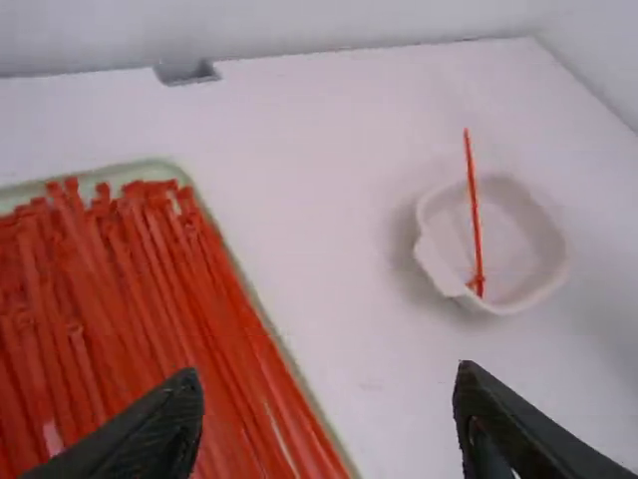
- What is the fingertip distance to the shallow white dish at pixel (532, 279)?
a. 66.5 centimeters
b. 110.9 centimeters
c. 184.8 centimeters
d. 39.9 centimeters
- d. 39.9 centimeters
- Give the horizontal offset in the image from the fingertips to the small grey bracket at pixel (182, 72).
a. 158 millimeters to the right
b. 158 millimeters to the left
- b. 158 millimeters to the left
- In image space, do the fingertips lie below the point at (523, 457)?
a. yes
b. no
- b. no
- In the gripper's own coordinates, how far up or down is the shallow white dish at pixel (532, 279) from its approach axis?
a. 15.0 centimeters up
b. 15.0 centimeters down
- b. 15.0 centimeters down
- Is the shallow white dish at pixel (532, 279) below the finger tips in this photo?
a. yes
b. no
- b. no
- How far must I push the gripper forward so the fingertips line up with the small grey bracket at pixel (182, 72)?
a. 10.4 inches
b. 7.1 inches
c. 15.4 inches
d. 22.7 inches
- c. 15.4 inches
